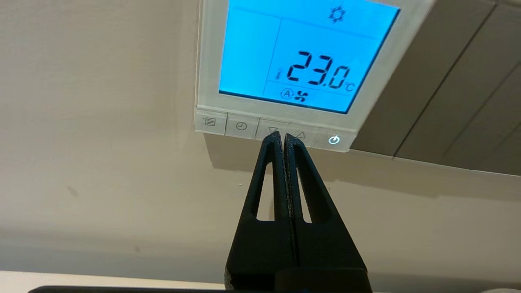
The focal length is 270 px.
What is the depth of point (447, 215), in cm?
22.4
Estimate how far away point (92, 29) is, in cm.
12.1
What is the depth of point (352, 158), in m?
0.176
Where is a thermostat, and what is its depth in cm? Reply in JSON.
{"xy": [299, 57], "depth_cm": 11.2}
